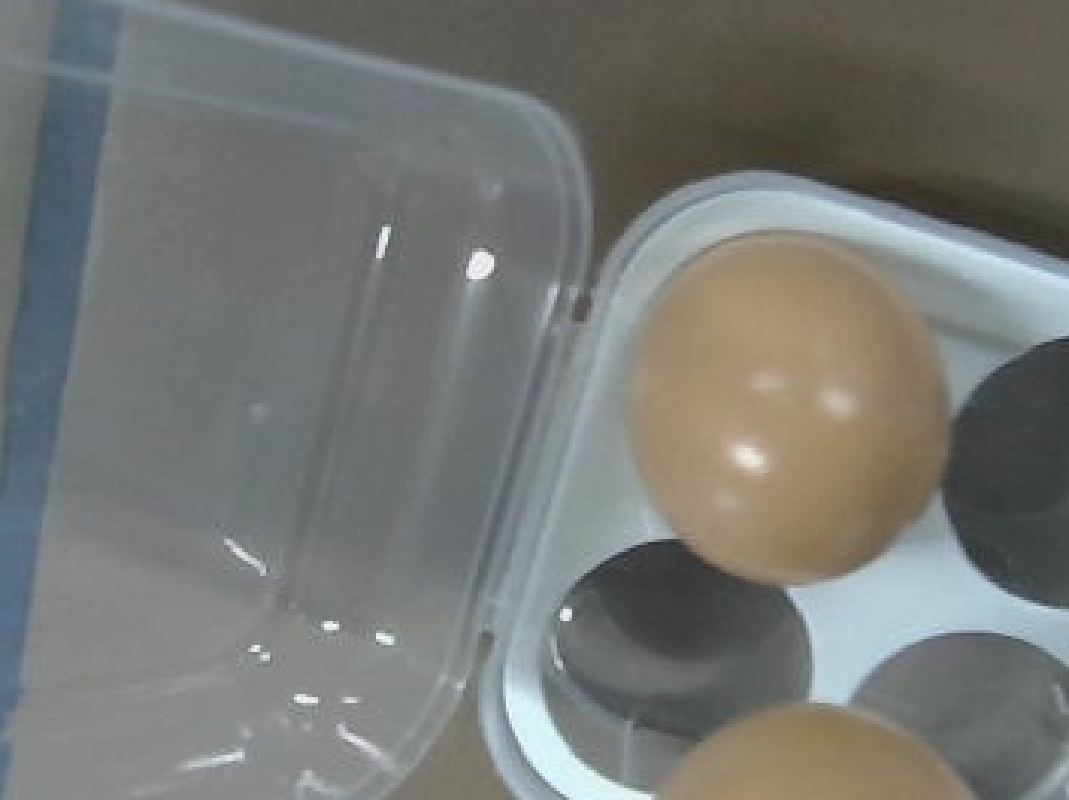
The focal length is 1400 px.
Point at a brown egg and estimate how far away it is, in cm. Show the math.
Position in the image: (788, 398)
Edges: (666, 289), (903, 527)
Span in pixels = sqrt((903 - 666)^2 + (527 - 289)^2) = 336 px
True span ≈ 4.2 cm
Distance from the camera = focal length * true span / span in pixels = 1400 * 4.2 / 336 = 17.5 cm
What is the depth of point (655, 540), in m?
0.208
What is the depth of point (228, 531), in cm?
23.7
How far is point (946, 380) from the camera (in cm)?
18.0
